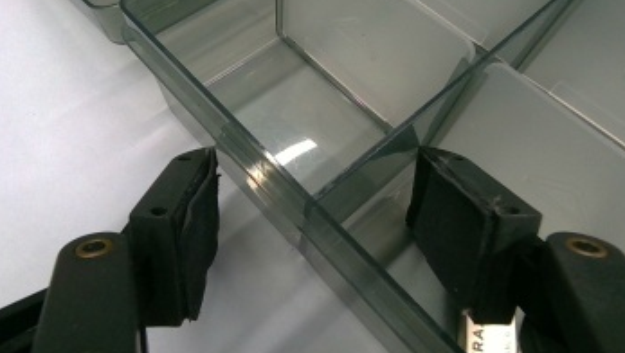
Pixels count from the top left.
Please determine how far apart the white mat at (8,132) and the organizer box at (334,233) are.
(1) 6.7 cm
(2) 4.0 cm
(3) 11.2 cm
3
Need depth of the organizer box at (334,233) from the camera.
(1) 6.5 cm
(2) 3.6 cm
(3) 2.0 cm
1
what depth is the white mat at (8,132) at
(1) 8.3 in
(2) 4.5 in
2
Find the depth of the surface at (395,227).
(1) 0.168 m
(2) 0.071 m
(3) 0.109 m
3
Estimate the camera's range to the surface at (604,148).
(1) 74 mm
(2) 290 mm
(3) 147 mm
1
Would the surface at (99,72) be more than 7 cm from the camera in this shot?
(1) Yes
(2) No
1
